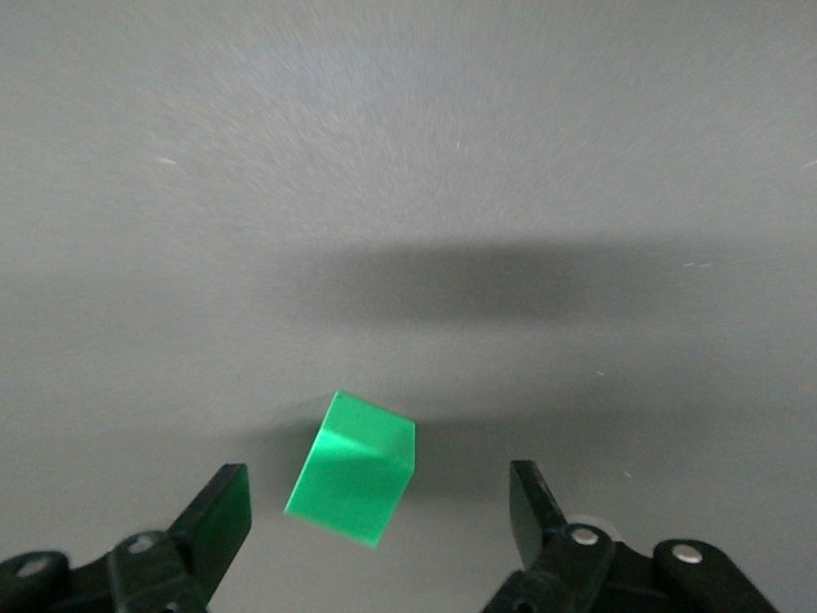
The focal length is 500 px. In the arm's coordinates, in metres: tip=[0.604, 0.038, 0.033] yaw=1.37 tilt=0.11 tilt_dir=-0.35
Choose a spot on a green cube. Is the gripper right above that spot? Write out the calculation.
Green cube: at (350, 469)
Where the gripper would land: (382, 492)
Gap right in the image ≈ -0.011 m
Gap up in the image ≈ 0.008 m
Image right, in the arm's axes = (cos(yaw), sin(yaw)) = (cos(1.37), sin(1.37)) = (0.199, 0.980)
Image up, in the arm's axes = (-sin(yaw), cos(yaw)) = (-0.980, 0.199)
Move = gap right × image right + gap up × image up = -0.011 × (0.199, 0.980) + 0.008 × (-0.980, 0.199) = (-0.010, -0.009) m
New position = tip + move = (0.604, 0.038) + (-0.010, -0.009) = (0.594, 0.029) m
Length of the move = √((-0.010)² + (-0.009)²) = 0.013 m
Lined up (within 0.02 m)? 0.013 < 0.02, so yes
